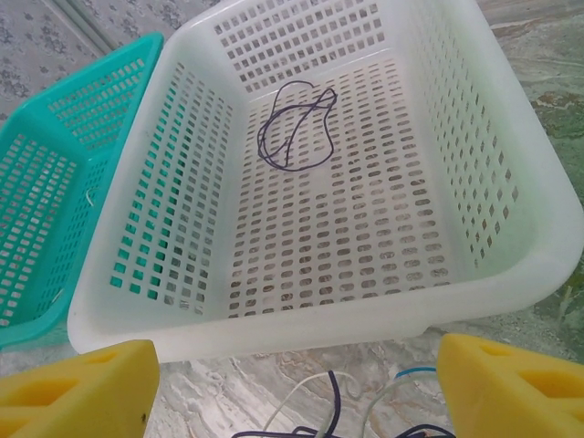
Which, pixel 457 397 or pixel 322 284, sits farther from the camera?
pixel 322 284

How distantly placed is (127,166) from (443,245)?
24.1 cm

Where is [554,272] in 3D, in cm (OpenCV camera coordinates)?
(8.8, 1.8, 11.9)

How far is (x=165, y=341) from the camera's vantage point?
0.17m

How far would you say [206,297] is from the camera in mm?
291

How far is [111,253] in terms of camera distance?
240mm

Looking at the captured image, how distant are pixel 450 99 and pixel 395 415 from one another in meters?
0.20

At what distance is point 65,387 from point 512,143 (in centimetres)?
17.4

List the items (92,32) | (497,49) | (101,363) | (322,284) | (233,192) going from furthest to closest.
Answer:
(92,32)
(233,192)
(322,284)
(497,49)
(101,363)

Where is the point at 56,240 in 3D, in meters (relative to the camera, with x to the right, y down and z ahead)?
(-0.306, 0.027, 0.455)

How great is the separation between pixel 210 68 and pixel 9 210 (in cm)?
29.8

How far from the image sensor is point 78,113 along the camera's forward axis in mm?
481

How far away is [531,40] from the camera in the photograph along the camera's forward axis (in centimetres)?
30.9

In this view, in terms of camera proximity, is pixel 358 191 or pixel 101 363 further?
pixel 358 191

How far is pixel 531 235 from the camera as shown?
130 mm

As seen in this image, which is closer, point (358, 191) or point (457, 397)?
point (457, 397)

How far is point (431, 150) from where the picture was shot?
0.28 m

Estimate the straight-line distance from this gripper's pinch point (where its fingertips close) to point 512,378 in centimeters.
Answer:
4.9

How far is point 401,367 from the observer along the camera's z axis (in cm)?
22.0

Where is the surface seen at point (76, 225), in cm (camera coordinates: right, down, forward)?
(-28.0, 0.8, 45.5)

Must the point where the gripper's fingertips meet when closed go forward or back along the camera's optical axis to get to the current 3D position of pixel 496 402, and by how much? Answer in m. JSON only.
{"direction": "back", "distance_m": 0.024}

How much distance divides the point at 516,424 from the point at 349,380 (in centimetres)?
17.8

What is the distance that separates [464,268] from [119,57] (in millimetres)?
436

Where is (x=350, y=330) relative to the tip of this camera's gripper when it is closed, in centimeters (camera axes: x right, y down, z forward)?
(2.1, 0.8, 4.4)

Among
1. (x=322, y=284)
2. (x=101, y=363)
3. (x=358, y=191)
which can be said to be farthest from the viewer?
(x=358, y=191)

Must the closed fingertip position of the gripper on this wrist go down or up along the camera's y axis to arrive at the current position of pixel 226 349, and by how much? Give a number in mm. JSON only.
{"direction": "down", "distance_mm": 22}

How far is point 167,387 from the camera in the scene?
0.924 ft
